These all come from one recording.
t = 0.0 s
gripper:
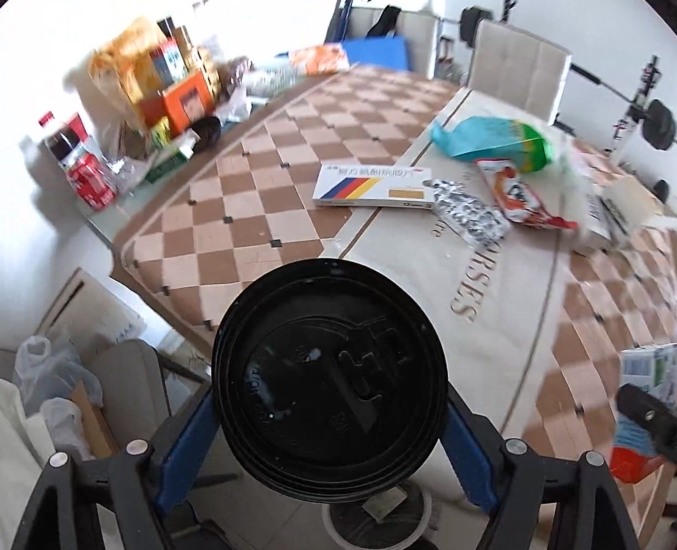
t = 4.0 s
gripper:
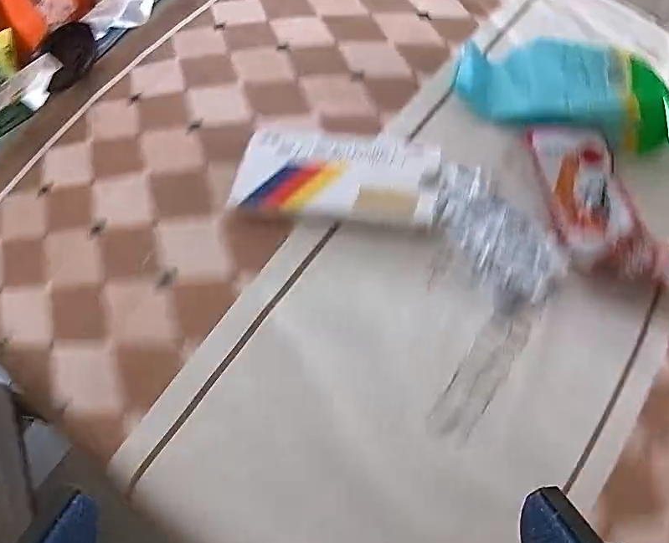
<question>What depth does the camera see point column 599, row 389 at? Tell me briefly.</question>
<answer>Estimated at 289 mm.</answer>
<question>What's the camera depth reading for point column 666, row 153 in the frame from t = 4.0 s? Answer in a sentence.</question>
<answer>I'd say 373 mm.</answer>
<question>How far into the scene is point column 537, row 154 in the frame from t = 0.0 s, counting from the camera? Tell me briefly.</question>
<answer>About 355 mm.</answer>
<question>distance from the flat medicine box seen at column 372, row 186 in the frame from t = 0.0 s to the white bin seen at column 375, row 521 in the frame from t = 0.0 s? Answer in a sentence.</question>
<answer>It comes to 800 mm.</answer>
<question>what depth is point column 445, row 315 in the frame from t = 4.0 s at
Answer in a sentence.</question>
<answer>It's 317 mm away.</answer>
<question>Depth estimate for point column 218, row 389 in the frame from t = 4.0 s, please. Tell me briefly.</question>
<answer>Estimated at 302 mm.</answer>
